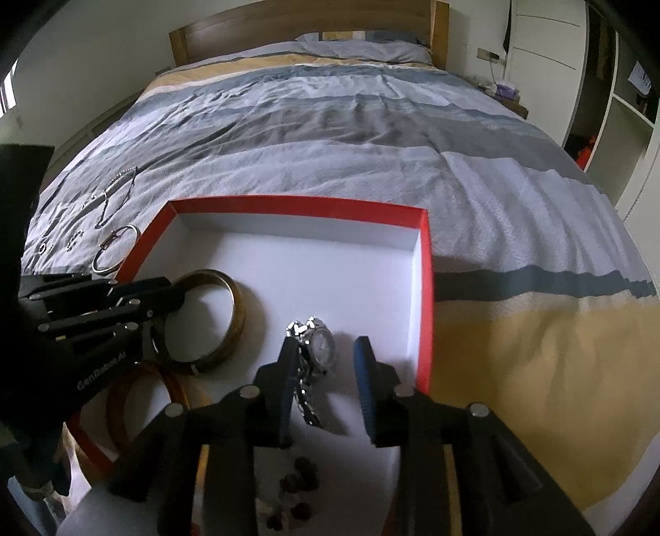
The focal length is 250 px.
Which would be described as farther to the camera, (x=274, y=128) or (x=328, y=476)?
(x=274, y=128)

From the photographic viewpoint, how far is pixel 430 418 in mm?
60

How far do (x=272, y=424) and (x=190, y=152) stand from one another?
37.9 centimetres

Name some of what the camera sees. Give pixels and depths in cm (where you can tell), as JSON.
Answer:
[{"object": "purple box", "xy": [505, 90]}, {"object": "brown bangle", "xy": [173, 385]}, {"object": "wooden headboard", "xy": [309, 29]}, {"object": "silver watch", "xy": [317, 339], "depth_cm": 12.5}]

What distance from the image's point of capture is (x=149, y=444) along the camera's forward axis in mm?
44

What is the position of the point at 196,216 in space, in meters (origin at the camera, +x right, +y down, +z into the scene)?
(-0.108, -0.051, 0.187)

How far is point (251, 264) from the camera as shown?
0.575 ft

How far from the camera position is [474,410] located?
0.198 feet

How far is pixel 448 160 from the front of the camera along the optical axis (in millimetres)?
240

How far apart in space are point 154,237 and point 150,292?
60mm

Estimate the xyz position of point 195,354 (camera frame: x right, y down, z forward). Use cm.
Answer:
(-8.3, 4.9, 14.0)

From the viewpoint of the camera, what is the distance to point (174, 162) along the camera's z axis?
0.291 meters

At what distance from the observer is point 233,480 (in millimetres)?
40

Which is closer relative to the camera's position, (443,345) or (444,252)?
(443,345)

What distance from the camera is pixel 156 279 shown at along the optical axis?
15.0cm

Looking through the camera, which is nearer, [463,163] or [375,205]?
[375,205]

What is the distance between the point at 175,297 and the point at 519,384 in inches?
8.95

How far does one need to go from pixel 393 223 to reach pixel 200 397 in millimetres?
160
